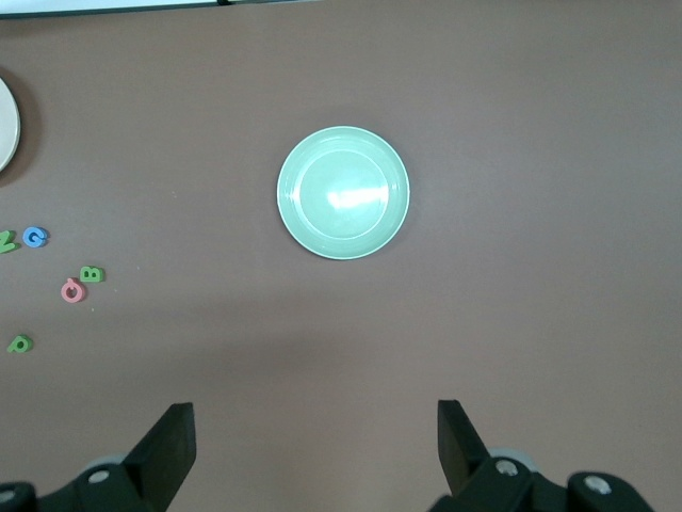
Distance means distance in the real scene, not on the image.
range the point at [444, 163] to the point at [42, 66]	64 cm
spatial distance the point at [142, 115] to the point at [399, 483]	71 cm
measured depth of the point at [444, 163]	64 cm
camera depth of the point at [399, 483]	67 cm
